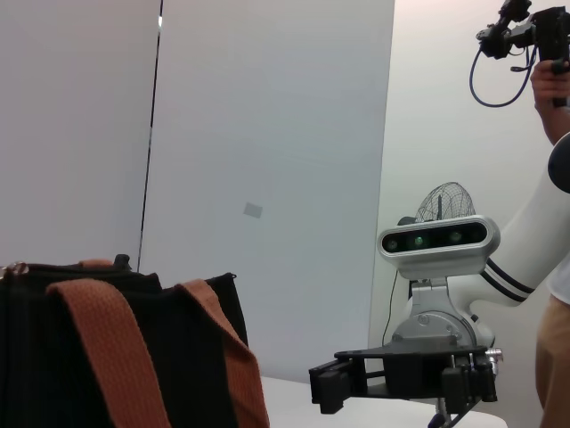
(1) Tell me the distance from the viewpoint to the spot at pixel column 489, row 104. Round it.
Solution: 2.4m
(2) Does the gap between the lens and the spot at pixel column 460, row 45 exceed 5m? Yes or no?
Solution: no
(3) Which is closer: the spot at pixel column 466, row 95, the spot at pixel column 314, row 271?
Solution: the spot at pixel column 314, row 271
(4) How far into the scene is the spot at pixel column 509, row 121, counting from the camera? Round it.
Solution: 2.5m
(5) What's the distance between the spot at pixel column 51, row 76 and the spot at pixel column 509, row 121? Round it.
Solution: 2.2m
